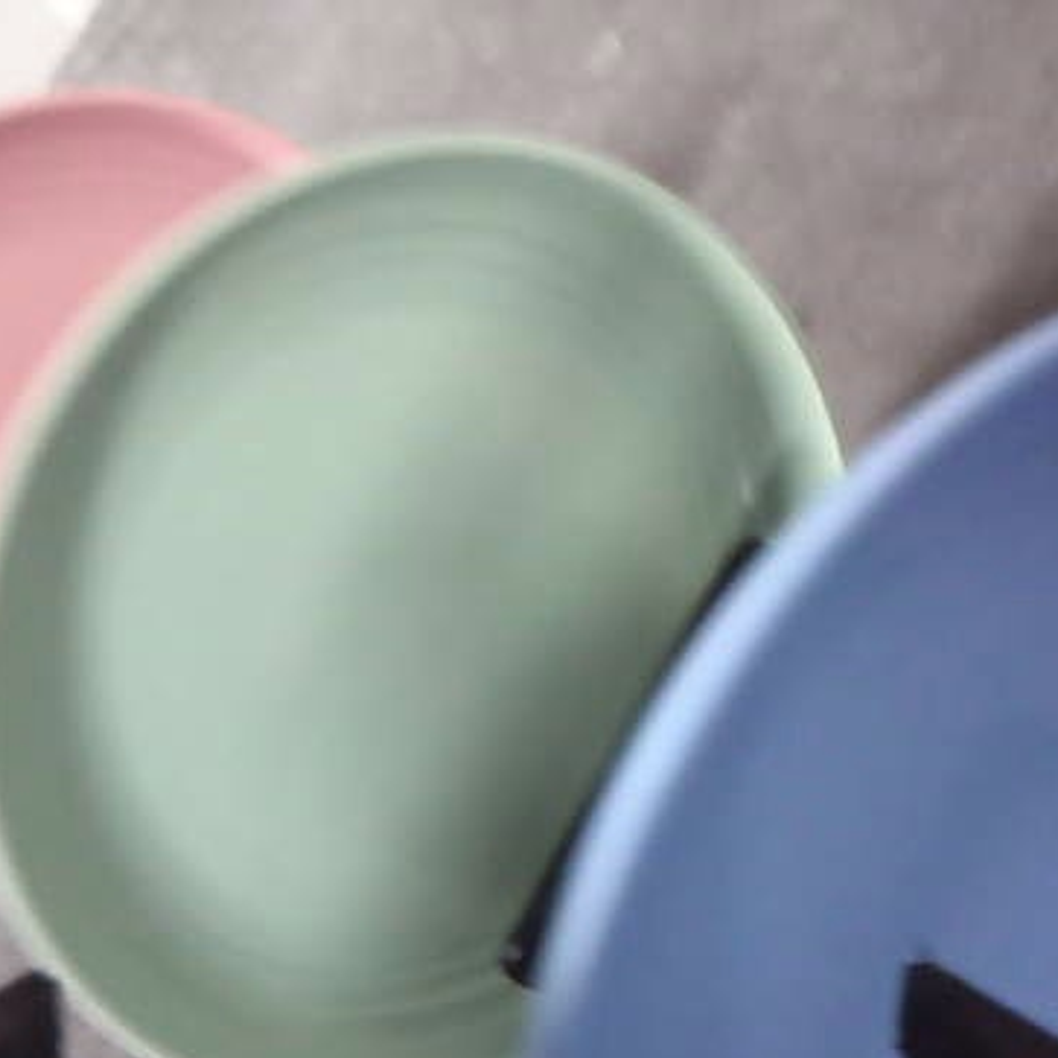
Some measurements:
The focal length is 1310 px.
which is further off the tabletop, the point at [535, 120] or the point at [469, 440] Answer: The point at [469, 440].
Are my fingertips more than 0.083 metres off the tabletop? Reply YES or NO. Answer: YES.
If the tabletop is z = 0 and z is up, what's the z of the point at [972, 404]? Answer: 0.183 metres.
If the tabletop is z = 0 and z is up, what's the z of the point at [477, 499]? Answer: 0.108 metres.
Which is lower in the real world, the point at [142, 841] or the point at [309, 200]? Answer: The point at [142, 841].
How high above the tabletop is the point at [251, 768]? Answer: 0.122 metres.
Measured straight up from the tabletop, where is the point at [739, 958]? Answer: 0.150 metres.
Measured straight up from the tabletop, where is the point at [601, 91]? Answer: 0.000 metres.
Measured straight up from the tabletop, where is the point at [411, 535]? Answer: 0.116 metres.
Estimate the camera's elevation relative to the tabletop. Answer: 0.295 metres.
